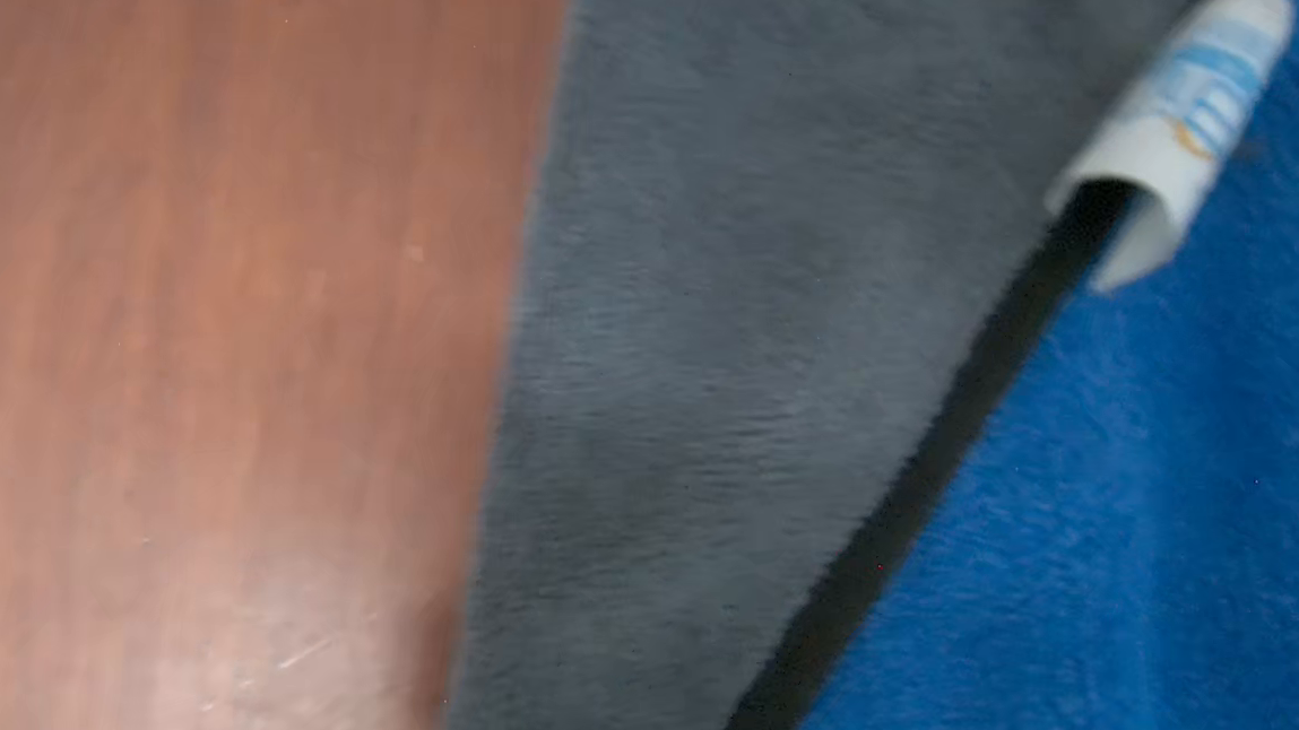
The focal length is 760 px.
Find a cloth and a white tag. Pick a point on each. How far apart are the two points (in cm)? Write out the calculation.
Cloth: pixel (1191, 553), depth ~ 11.5 cm
White tag: pixel (1191, 106), depth ~ 9.8 cm
Gap across the image ~ 5.7 cm
Depth gap = 11.5 - 9.8 = 1.7 cm
Straight-line distance = sqrt(gap across the image**2 + depth gap**2) = sqrt(5.7**2 + 1.7**2) = 5.9 cm
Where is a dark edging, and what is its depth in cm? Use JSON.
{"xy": [843, 600], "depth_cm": 11.8}
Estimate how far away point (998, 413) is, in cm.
11.5
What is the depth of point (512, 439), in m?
0.124
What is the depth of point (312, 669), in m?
0.128
